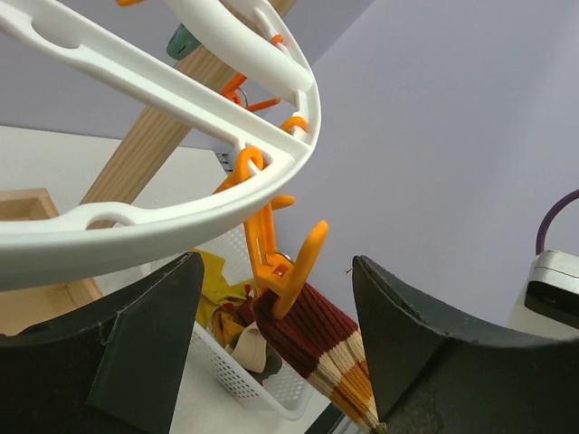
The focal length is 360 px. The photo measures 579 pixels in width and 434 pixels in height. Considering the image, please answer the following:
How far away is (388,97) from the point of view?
2.586ft

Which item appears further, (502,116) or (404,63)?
(404,63)

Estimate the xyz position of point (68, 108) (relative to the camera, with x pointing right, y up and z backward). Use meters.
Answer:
(-0.390, 0.201, -0.626)

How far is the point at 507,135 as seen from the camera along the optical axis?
670 millimetres

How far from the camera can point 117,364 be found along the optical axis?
0.253 feet

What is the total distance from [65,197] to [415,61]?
0.731 metres

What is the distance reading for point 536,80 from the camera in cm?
64.1

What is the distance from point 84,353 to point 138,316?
0.023 meters

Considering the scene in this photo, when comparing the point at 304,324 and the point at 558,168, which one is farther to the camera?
the point at 558,168

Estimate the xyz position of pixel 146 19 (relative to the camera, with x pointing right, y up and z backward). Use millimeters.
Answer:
(-223, 318, -554)

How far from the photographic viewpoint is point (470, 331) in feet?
0.235

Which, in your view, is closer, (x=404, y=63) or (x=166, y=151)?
(x=166, y=151)

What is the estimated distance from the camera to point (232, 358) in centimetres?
53.4

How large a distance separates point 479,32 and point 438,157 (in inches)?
9.81

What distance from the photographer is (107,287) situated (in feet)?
1.827

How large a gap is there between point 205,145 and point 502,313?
0.799m

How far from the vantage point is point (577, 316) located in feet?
0.646

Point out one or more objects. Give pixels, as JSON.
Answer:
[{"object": "white hanger", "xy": [181, 212]}, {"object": "orange clip", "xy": [288, 262]}, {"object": "mesh basket", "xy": [231, 375]}]
